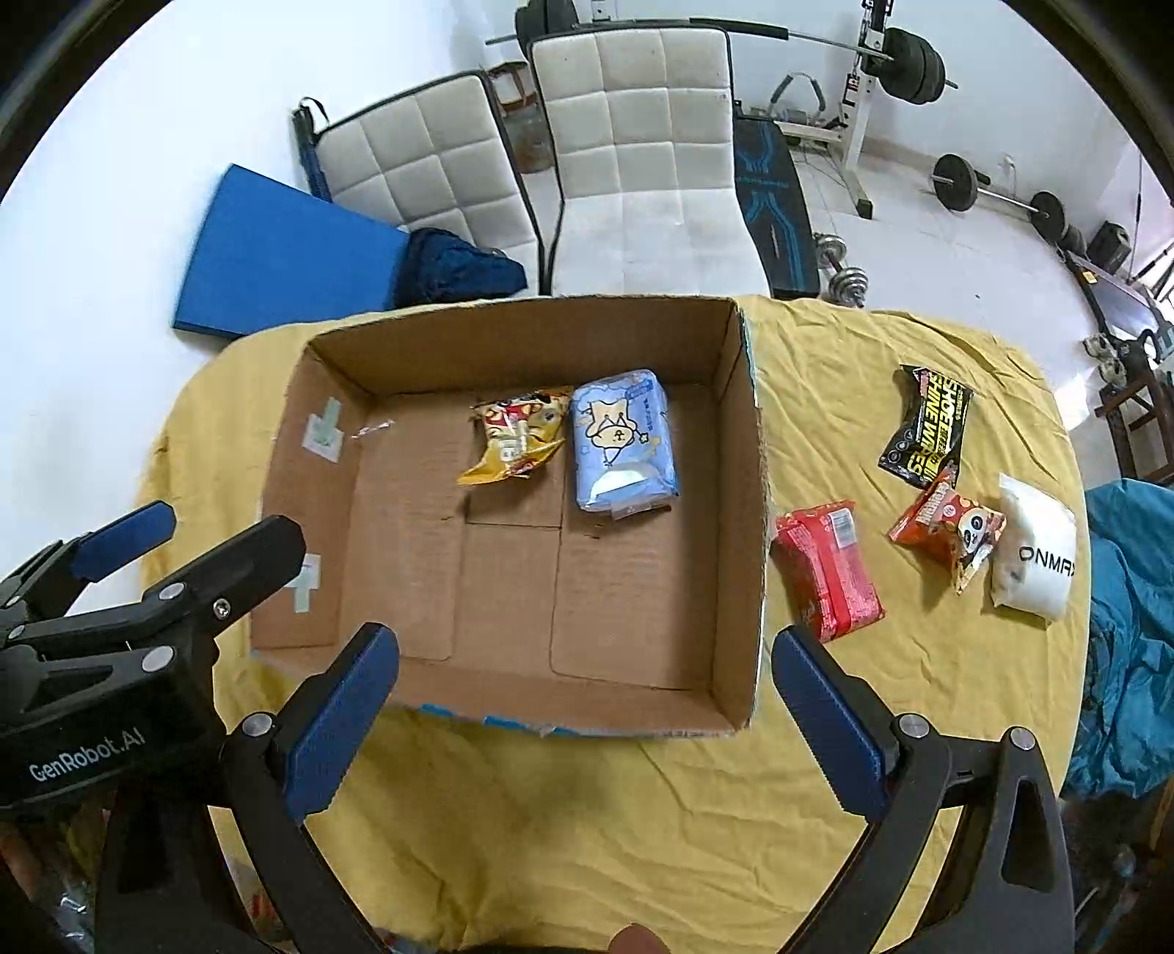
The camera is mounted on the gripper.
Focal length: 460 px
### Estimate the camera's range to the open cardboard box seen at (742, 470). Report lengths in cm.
In this image, the depth of the open cardboard box seen at (742, 470) is roughly 26.6cm.

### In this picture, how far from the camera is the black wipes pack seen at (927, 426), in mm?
In camera coordinates, the black wipes pack seen at (927, 426) has a depth of 303mm.

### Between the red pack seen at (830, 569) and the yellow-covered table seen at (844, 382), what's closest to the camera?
Comparing the red pack seen at (830, 569) with the yellow-covered table seen at (844, 382), the nearer to the camera is the red pack.

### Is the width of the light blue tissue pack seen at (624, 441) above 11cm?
no

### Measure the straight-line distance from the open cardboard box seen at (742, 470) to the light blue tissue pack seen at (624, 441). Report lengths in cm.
A straight line from the open cardboard box seen at (742, 470) to the light blue tissue pack seen at (624, 441) would be 8.8cm long.

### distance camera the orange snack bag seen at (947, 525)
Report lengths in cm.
From the lens, the orange snack bag seen at (947, 525) is about 25.9cm away.

